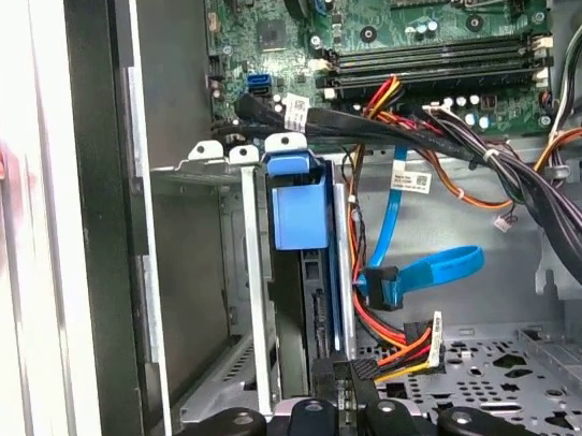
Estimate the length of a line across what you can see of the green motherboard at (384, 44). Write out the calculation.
Real size ≈ 22.8 cm
Edge pixels: (208, 44), (530, 44)
Size in pixels = 530 - 208 = 322 px
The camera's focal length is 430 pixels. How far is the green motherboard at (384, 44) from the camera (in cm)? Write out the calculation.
Distance from the camera = focal length · real size / size in pixels = 430 · 22.8 / 322 = 30.4 cm
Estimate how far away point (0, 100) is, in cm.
36.0
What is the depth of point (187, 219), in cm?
26.2
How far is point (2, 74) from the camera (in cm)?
35.9
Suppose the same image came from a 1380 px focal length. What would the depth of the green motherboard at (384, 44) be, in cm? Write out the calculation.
Distance from the camera = focal length · real size / size in pixels = 1380 · 22.8 / 322 = 97.7 cm
